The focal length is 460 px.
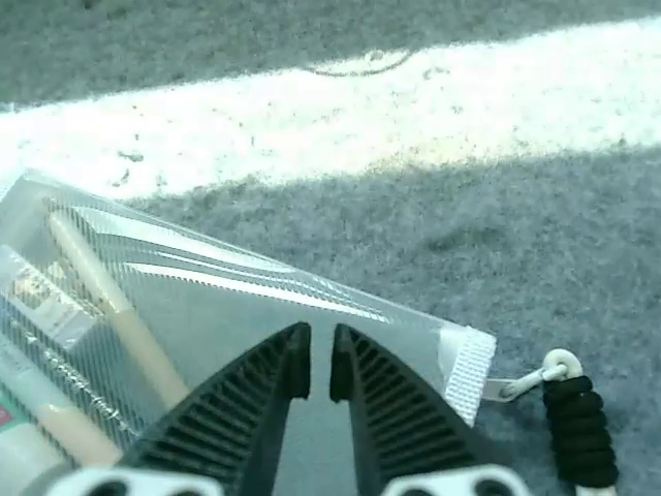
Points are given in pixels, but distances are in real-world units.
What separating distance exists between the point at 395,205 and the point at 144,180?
120mm

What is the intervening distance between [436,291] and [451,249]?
20mm

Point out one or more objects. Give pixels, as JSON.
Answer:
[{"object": "black cord", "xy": [573, 412]}, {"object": "pouch", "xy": [248, 320]}]

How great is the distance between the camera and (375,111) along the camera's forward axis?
0.751 ft

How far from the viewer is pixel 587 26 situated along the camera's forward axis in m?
0.24

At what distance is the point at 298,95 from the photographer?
23.9 cm

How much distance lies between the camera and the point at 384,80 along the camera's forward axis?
0.24 meters

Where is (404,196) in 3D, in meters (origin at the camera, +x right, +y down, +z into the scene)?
(0.027, -0.023, 0.205)

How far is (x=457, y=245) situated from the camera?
19.3cm

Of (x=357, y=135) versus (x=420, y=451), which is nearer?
(x=420, y=451)

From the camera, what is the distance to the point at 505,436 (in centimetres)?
16.1

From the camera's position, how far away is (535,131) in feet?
0.70

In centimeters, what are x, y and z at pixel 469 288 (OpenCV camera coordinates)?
(5.0, 1.6, 18.4)

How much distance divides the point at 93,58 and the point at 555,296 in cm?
27.1

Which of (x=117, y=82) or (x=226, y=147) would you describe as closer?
(x=226, y=147)

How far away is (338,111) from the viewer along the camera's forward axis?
23.1 cm

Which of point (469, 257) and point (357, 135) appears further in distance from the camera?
point (357, 135)
